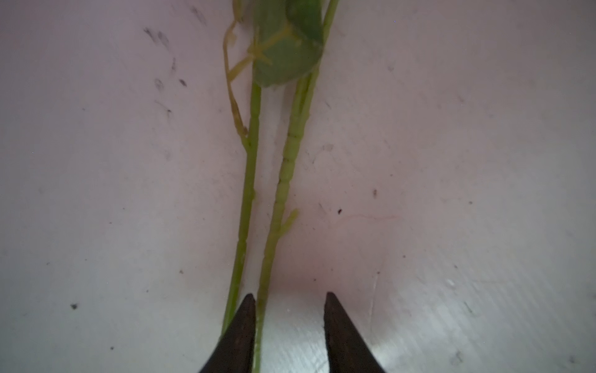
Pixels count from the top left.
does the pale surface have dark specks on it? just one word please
yes
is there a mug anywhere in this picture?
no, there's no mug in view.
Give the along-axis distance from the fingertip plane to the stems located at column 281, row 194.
about 1 inch
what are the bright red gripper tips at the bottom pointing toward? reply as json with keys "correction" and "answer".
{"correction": "the gripper tips are black, not bright red", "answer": "up into the picture, toward the plant stems"}
